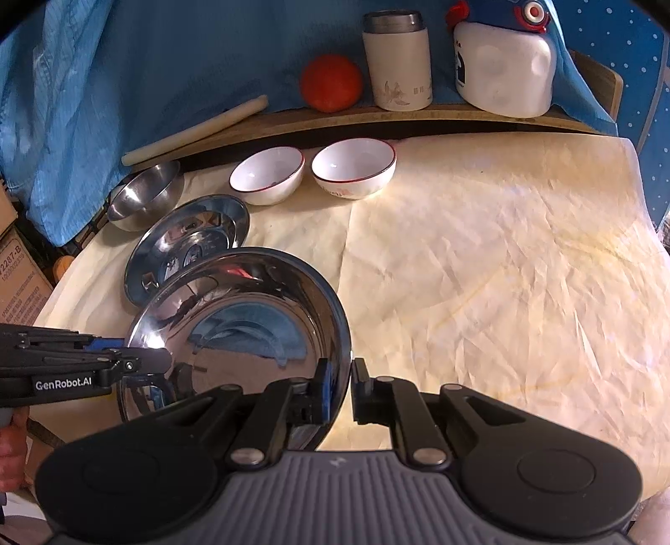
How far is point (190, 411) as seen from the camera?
0.073 m

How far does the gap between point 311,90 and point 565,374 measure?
34.8cm

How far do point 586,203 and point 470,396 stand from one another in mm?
305

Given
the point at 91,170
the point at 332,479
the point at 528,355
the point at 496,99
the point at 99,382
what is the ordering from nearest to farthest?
the point at 332,479 < the point at 99,382 < the point at 528,355 < the point at 496,99 < the point at 91,170

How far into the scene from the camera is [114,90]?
265 mm

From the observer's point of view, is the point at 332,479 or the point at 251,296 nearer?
the point at 332,479

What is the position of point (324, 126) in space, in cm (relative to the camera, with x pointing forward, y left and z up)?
(31.3, 1.5, 18.3)

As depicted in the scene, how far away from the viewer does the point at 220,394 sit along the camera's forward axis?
8.3cm

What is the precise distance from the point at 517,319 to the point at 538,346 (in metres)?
0.026

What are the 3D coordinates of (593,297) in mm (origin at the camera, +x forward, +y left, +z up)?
(189, -207, -5)

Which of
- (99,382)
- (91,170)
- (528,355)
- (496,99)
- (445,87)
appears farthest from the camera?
(91,170)

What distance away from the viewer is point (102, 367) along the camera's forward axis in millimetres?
122

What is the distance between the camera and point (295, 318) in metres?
0.183

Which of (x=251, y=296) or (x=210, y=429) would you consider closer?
(x=210, y=429)

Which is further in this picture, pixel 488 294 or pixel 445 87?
pixel 445 87

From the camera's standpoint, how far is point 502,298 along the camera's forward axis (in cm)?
21.0

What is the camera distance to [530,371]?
17.5 centimetres

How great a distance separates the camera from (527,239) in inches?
9.25

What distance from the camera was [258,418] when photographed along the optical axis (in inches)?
2.77

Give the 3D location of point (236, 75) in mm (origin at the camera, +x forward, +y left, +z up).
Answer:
(325, 135, 287)

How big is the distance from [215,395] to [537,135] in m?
0.372

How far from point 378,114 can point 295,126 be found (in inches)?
3.72

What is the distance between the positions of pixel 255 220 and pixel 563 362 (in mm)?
311
